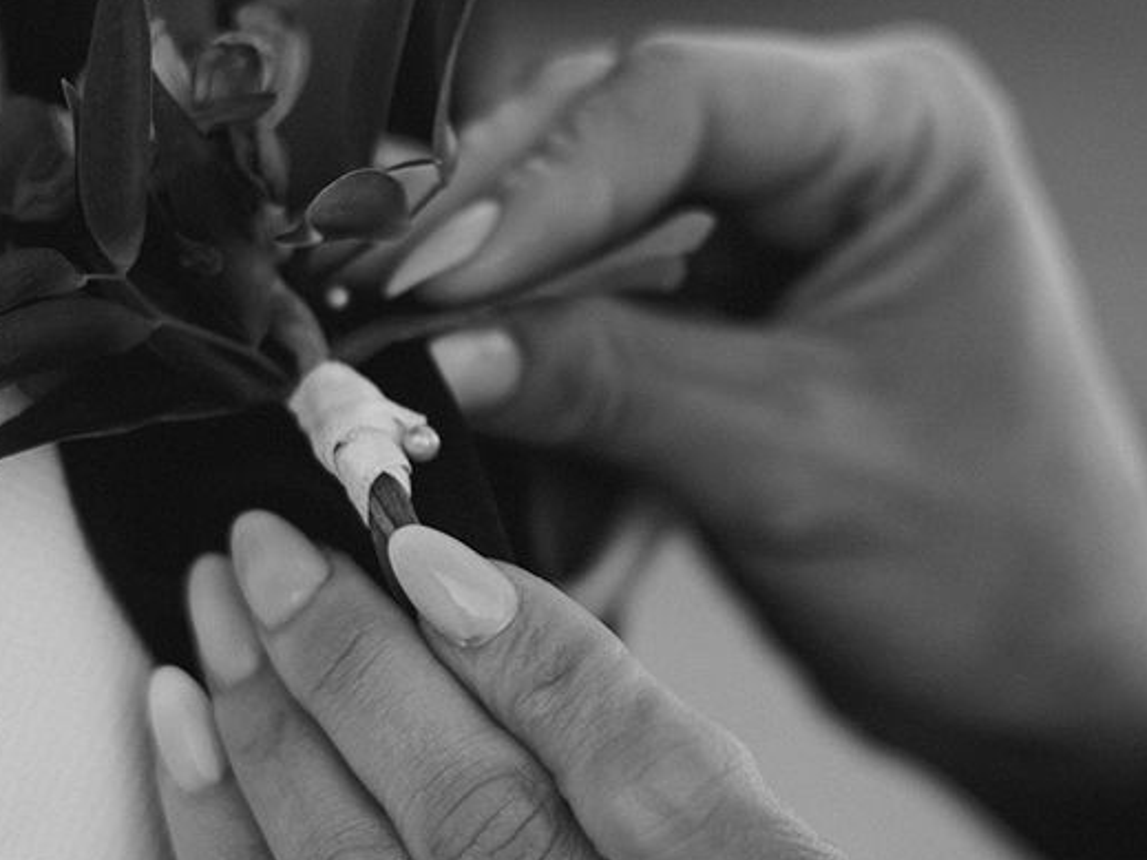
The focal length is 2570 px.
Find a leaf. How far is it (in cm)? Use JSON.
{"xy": [588, 279], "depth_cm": 30.1}
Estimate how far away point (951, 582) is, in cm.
39.9
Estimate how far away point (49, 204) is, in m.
0.265
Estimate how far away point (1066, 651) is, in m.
0.411
